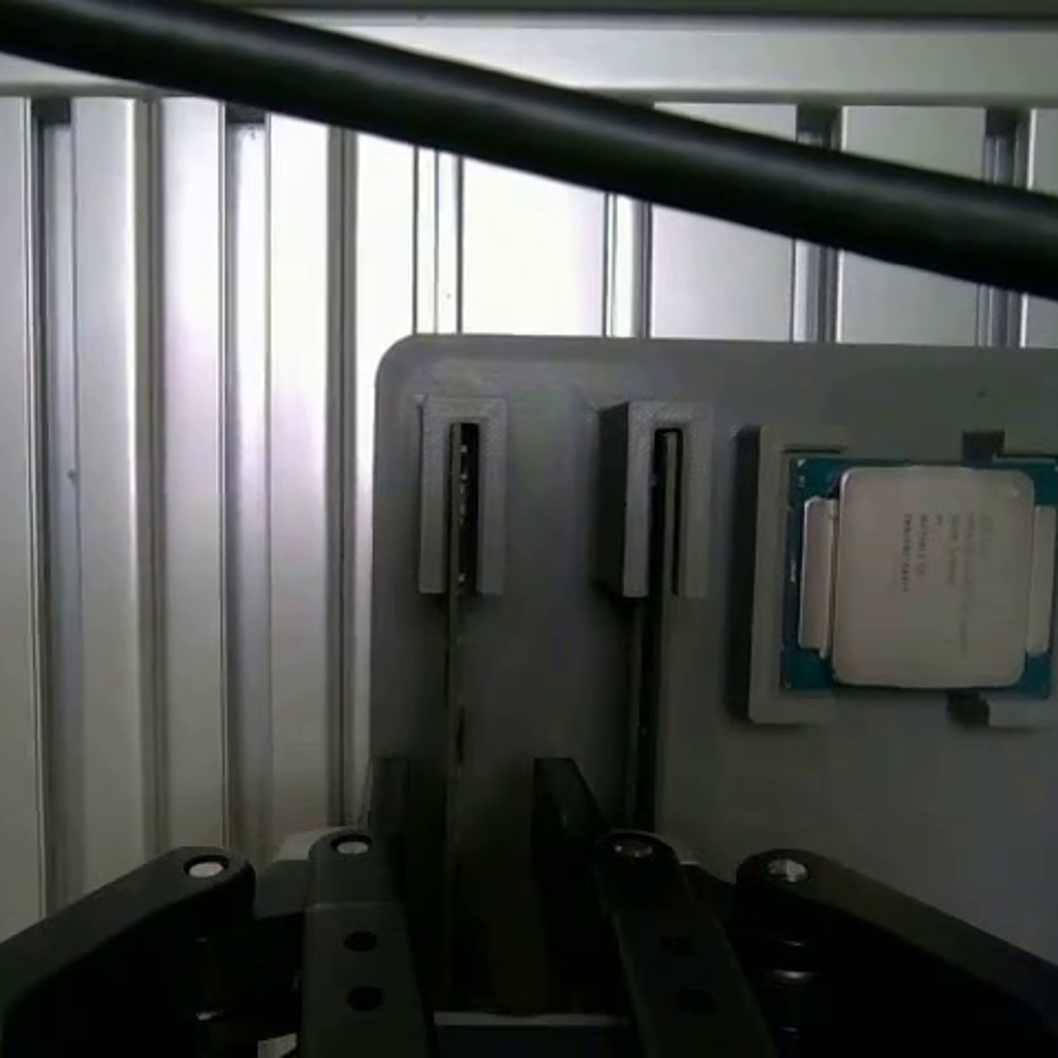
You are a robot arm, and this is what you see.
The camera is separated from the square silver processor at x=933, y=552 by 16.3 centimeters.
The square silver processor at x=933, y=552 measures 3.8 centimeters across.
